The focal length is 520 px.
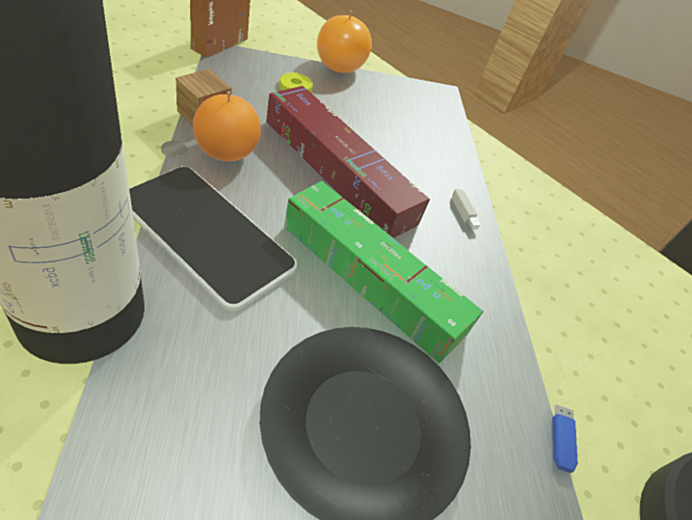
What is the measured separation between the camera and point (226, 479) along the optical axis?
326 millimetres

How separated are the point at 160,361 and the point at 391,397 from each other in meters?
0.170

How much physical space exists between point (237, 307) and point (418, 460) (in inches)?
6.90

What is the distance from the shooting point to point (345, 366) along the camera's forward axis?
0.391m

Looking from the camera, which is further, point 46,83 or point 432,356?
point 432,356

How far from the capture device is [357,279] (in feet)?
1.439

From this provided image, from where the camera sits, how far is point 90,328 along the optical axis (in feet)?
1.087

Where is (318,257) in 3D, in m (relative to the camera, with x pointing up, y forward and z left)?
(0.003, 0.463, 0.025)

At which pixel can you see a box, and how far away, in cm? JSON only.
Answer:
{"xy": [382, 270], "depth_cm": 41.9}

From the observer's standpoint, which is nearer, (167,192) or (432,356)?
(432,356)

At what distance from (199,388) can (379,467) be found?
13.5 centimetres

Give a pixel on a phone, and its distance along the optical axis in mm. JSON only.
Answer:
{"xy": [210, 237], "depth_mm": 442}

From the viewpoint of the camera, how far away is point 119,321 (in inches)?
13.73

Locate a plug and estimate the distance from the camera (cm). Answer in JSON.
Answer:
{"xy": [465, 208], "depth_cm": 53.3}

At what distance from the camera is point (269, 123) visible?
577 millimetres

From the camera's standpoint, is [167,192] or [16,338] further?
[167,192]

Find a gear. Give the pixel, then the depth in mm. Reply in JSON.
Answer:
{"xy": [295, 81], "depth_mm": 642}

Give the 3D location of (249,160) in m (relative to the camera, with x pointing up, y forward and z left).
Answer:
(0.103, 0.532, 0.100)

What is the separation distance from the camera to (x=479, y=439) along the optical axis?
0.381 metres

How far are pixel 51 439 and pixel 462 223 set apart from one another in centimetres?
40.2

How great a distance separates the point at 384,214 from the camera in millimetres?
483
